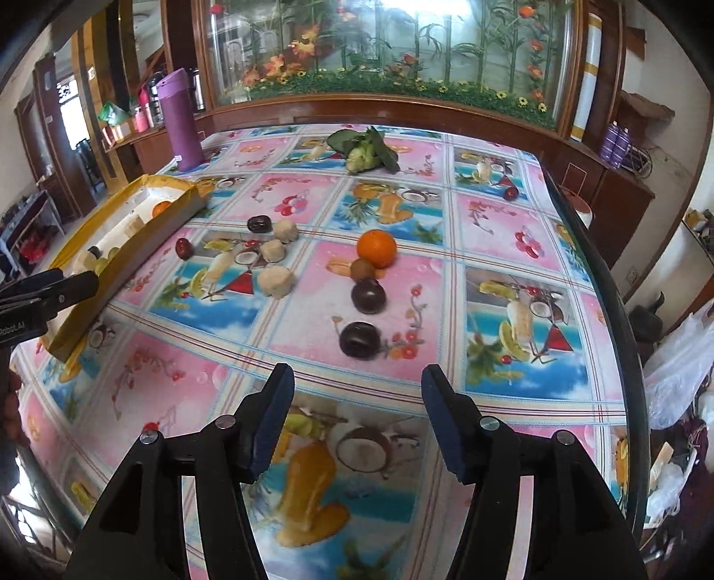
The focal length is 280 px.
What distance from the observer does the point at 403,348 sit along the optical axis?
0.640 ft

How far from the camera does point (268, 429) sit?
0.258 feet

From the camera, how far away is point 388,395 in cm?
17.2

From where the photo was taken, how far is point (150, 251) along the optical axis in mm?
264

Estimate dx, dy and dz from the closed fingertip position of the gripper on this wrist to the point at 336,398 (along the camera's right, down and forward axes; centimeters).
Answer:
(-1.3, 2.9, 4.2)

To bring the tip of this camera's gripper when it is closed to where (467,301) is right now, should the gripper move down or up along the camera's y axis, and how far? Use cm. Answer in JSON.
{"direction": "up", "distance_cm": 3.3}

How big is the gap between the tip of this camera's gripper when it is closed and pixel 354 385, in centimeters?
5.3

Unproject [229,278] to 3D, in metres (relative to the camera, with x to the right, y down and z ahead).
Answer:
(-0.119, -0.018, 0.241)

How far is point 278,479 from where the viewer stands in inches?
5.30

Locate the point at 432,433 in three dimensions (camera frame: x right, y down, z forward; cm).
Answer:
(4.9, 8.6, 15.4)

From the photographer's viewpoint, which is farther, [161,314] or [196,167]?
[196,167]

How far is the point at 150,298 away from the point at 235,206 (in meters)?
0.166

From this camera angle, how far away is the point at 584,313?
8.12 inches

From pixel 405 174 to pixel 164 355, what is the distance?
0.379 metres

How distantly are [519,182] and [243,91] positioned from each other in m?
1.395

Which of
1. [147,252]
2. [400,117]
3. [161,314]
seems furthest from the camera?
[400,117]

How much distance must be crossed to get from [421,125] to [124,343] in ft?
4.146

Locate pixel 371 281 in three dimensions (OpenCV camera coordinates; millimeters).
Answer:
(13, -13, 209)

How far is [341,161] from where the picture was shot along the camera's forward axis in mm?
407

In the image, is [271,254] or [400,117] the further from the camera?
[400,117]

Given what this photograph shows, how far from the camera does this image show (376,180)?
1.176 feet

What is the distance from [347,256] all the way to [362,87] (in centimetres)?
116.2

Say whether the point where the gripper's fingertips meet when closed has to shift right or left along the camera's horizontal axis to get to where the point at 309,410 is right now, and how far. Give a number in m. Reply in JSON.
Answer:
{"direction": "left", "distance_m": 0.031}

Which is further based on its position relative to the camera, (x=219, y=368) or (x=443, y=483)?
(x=219, y=368)

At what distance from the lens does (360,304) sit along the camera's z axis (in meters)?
0.207

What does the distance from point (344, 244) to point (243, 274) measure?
0.102 meters

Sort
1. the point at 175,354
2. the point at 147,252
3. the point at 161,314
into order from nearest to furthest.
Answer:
1. the point at 175,354
2. the point at 161,314
3. the point at 147,252
